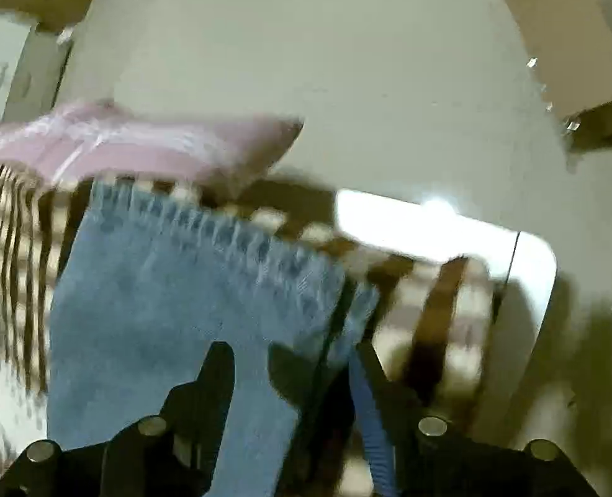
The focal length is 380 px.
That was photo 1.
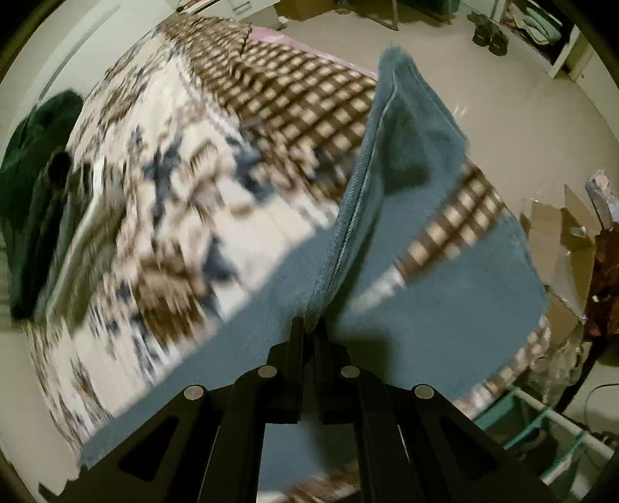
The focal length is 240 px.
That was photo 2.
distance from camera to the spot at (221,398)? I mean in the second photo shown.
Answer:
0.065m
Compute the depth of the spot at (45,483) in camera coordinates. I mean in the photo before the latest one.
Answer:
0.049m
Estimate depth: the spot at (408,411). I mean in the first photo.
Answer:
0.086m
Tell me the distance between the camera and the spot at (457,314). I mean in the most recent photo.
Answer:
0.119m
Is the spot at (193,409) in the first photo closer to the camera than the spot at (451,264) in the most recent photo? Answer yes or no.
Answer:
Yes
